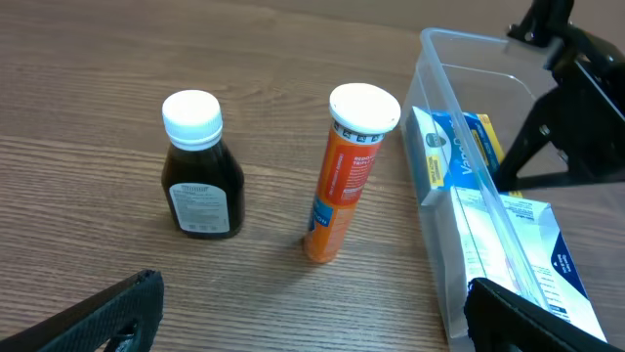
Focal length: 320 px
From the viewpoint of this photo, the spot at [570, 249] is 279mm away.
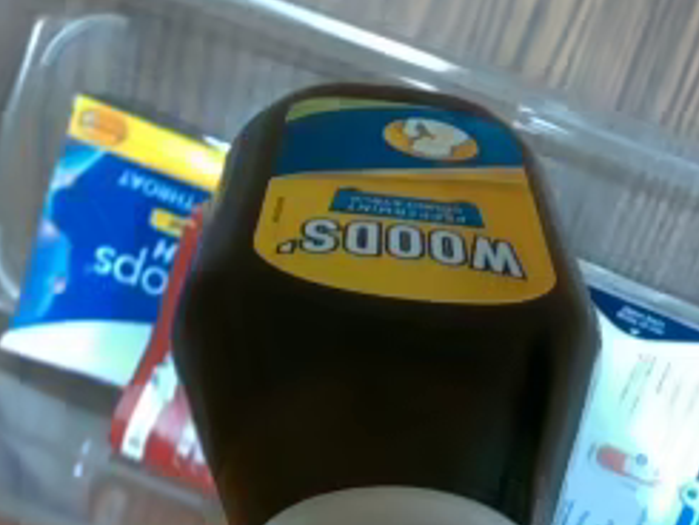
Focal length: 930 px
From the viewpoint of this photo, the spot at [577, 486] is 258mm away.
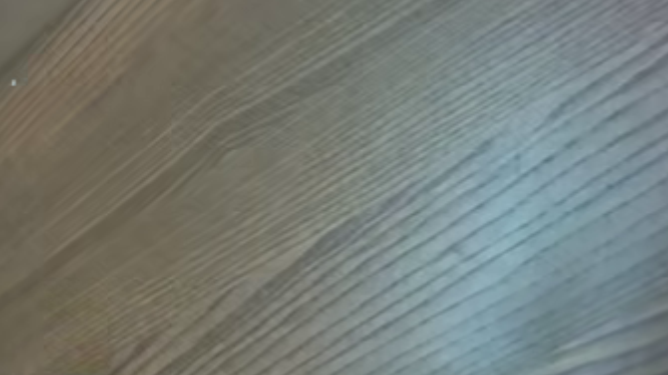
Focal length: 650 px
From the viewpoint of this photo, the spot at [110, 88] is 477mm away.
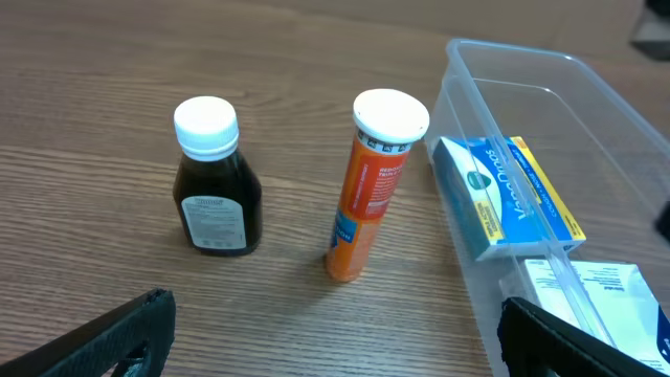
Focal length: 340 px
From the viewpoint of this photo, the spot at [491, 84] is 337mm away.
